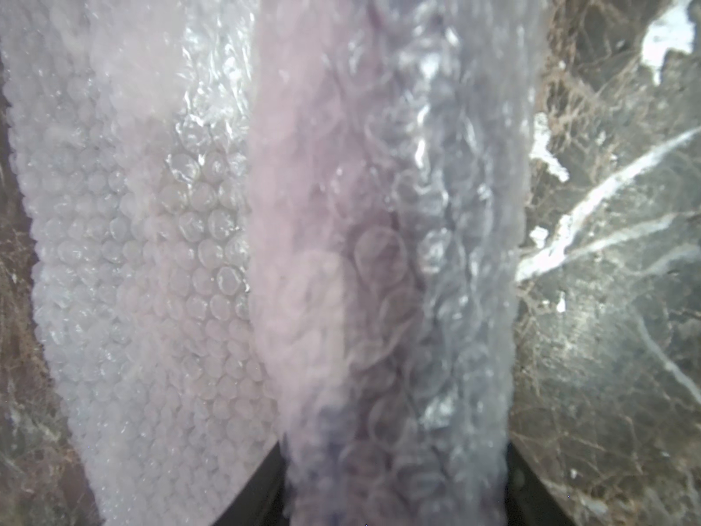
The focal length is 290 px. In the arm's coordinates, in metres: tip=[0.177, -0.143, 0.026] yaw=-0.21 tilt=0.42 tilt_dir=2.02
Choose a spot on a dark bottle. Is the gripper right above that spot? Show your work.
Dark bottle: pixel (342, 455)
Spot straight below the gripper: (406, 396)
Error right in the image ≈ -0.001 m
Error up in the image ≈ 0.019 m (measured in the arm's xy plane; from this camera angle, the point appears below the landing spot)
Image right, in the arm's axes = (cos(yaw), sin(yaw)) = (cos(-0.21), sin(-0.21)) = (0.978, -0.208)
Image up, in the arm's axes = (-sin(yaw), cos(yaw)) = (0.208, 0.978)
Move = error right × image right + error up × image up = -0.001 × (0.978, -0.208) + 0.019 × (0.208, 0.978) = (0.003, 0.019) m
Goal = tip + move = (0.177, -0.143) + (0.003, 0.019) = (0.180, -0.124) m
Distance to move = √(0.003² + 0.019²) = 0.019 m
Lined up (within 0.02 m)? 0.019 < 0.02, so yes
